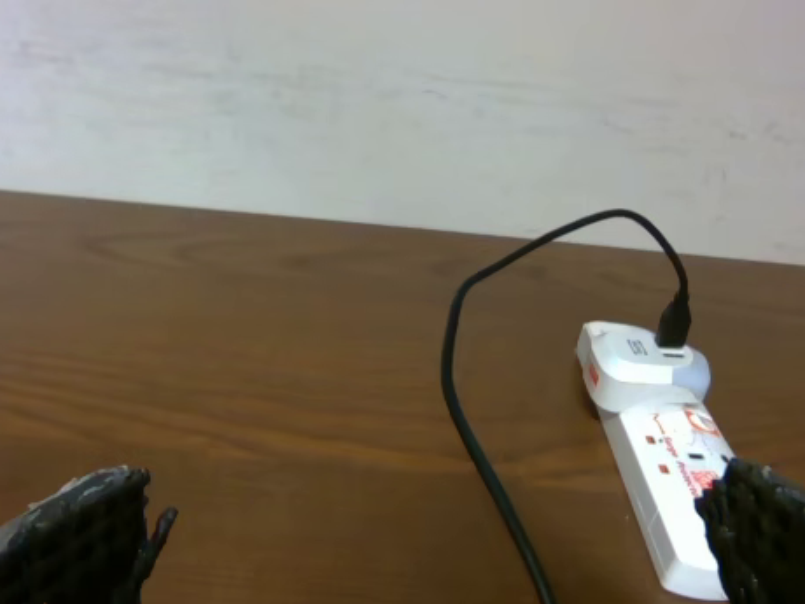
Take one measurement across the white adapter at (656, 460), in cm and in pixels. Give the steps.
Physical span ≈ 6.2 cm
Edge pixels: (621, 474), (721, 436)
Span in the image = √((721 - 621)² + (474 - 436)²) = 107 px
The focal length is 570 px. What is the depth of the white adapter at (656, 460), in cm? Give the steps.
Depth = focal length × physical span / span in the image = 570 × 6.2 / 107 = 33.0 cm
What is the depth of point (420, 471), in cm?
31.8
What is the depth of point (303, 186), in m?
0.589
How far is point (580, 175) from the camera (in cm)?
56.9
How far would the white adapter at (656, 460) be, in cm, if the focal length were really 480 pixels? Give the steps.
Depth = focal length × physical span / span in the image = 480 × 6.2 / 107 = 27.8 cm
